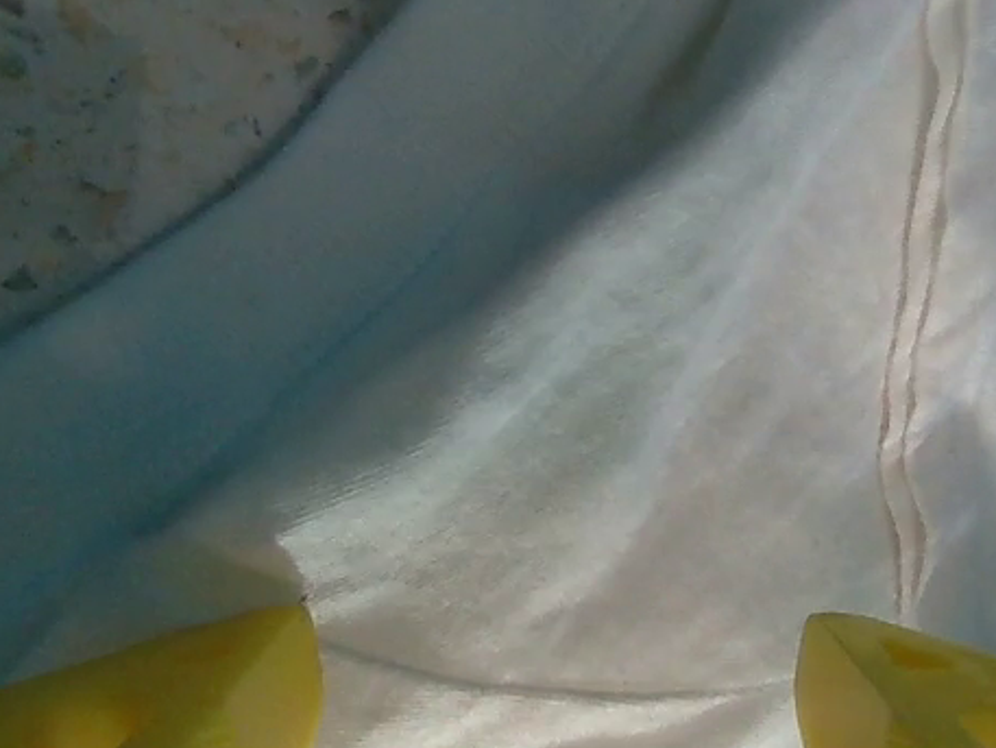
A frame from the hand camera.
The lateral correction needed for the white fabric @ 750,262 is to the right.
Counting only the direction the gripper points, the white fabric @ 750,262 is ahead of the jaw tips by 5.9 cm.
